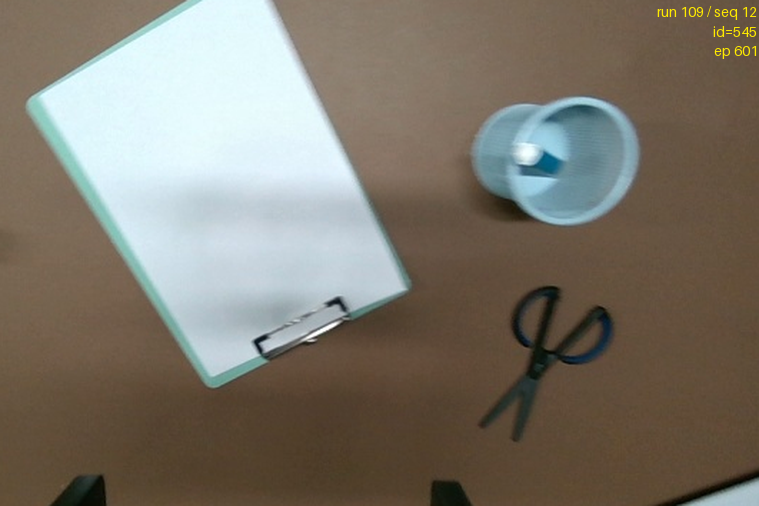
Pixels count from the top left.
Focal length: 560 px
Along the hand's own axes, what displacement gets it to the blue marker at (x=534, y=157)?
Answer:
Go 7.1 inches right, 5.1 inches up and 10.2 inches forward.
